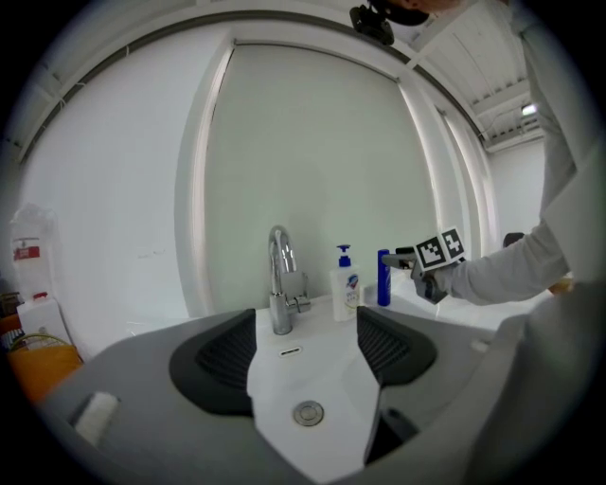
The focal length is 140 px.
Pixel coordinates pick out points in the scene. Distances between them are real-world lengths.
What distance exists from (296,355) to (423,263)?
0.337m

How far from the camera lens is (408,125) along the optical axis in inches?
31.35

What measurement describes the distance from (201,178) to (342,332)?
2.237ft

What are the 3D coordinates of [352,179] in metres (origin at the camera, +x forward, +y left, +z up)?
(0.616, -0.221, 0.289)

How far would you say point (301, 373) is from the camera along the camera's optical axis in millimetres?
231

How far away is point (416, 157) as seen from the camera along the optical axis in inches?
30.80

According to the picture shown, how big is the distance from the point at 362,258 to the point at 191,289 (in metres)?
0.657

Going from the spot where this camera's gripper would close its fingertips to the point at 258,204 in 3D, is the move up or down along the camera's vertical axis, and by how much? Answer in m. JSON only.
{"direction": "up", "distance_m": 0.192}

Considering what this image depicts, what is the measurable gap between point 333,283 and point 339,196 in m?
0.400

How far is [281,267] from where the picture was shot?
0.202 meters

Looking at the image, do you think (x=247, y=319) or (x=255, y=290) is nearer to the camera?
(x=247, y=319)

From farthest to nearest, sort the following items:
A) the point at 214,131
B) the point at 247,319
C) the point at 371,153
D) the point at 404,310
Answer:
the point at 371,153 > the point at 214,131 > the point at 404,310 > the point at 247,319

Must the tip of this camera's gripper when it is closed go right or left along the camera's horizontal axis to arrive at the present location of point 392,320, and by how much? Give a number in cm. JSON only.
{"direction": "right", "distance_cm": 3.6}

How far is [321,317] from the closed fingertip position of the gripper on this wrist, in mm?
305

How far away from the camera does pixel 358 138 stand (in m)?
0.638

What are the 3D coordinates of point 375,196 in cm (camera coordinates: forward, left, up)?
(65.0, -34.8, 22.3)

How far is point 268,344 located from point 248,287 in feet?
0.826

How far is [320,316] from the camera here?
37.1 centimetres

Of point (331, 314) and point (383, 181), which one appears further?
point (383, 181)

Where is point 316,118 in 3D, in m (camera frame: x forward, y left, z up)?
(0.578, -0.057, 0.607)

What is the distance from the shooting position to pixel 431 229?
31.09 inches

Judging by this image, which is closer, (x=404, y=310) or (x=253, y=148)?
(x=404, y=310)

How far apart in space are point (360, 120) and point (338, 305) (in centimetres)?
94.6

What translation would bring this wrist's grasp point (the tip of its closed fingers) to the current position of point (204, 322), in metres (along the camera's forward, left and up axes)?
(-0.052, 0.059, 0.012)

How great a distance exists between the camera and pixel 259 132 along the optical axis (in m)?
0.507

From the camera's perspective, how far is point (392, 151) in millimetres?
708

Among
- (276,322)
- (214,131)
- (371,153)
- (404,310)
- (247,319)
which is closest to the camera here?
(247,319)
